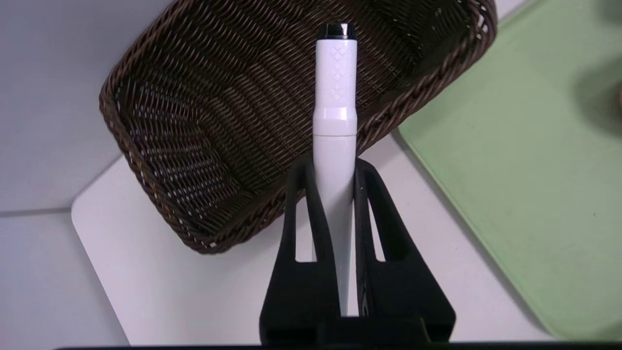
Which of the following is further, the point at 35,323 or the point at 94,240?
the point at 94,240

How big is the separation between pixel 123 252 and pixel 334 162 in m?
0.402

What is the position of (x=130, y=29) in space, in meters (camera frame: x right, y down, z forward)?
(-0.160, -0.131, 0.275)

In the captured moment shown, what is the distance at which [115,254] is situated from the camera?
0.415m

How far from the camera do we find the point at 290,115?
33.3 cm

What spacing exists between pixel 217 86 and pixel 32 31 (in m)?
0.160

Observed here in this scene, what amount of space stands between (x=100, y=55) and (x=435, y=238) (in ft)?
1.156

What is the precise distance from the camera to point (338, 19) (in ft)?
1.062

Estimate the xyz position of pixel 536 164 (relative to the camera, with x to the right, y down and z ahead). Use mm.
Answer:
(200, -11, 274)

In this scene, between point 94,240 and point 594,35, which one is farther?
point 94,240

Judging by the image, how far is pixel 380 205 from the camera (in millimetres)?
107

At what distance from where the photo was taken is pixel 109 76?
0.287 meters

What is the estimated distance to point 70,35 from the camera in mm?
252

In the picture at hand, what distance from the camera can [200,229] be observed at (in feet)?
0.876

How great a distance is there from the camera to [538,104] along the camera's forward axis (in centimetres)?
27.5

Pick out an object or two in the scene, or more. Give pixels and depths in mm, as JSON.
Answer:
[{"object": "slim white plastic marker pen", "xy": [336, 107], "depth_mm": 114}]

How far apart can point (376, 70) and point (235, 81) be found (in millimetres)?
159

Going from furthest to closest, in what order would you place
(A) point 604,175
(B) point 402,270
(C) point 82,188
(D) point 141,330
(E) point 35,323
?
(C) point 82,188 > (D) point 141,330 > (E) point 35,323 > (A) point 604,175 > (B) point 402,270
